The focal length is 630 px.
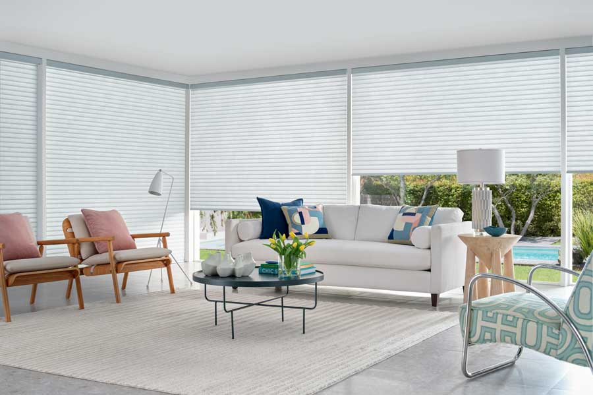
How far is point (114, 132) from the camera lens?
810cm

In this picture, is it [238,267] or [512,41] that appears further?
[512,41]

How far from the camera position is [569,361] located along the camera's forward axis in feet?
9.57

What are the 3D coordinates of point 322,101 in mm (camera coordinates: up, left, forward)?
(1216, -331, 7988)

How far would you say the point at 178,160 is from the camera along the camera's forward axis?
29.3ft

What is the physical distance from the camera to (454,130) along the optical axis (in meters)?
7.21

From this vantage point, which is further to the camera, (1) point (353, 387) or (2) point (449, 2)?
(2) point (449, 2)

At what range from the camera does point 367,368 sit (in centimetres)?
351

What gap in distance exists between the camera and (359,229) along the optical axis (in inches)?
257

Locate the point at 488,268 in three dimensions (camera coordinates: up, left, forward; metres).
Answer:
(-0.60, -1.63, 5.32)

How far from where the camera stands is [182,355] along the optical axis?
3803 mm

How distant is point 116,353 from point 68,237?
2.45m

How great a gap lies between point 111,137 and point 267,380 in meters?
5.58

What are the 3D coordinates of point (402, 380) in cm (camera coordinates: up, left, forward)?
(-96, -55, 327)

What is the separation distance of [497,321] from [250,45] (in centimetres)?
479

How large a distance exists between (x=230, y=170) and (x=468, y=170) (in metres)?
4.05

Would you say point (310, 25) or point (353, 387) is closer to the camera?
point (353, 387)

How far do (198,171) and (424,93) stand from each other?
3.40 m

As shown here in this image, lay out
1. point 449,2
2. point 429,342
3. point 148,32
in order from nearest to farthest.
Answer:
point 429,342
point 449,2
point 148,32

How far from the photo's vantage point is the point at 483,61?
7.07 m

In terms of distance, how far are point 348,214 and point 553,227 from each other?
6.98 m

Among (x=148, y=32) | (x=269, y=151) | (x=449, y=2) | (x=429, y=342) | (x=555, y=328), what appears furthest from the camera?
(x=269, y=151)

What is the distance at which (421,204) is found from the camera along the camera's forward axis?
1262 centimetres
